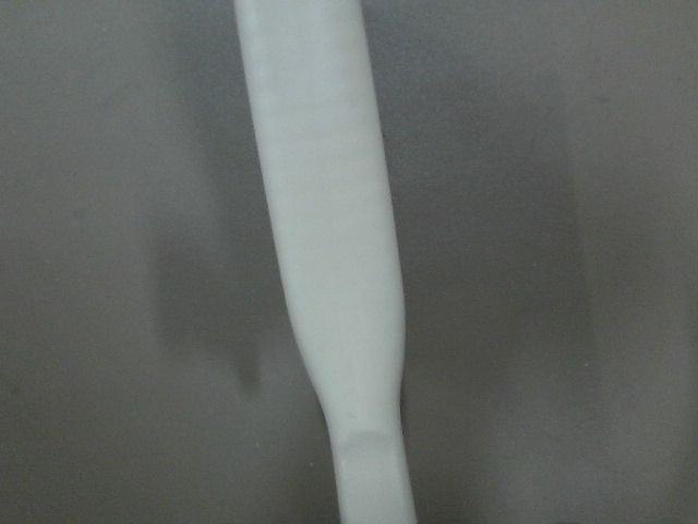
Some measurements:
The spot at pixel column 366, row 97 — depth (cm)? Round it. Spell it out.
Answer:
eighteen centimetres
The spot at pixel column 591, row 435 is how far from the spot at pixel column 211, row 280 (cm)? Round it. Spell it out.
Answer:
eighteen centimetres
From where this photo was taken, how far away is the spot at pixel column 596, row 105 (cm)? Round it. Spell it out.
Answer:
twenty-one centimetres
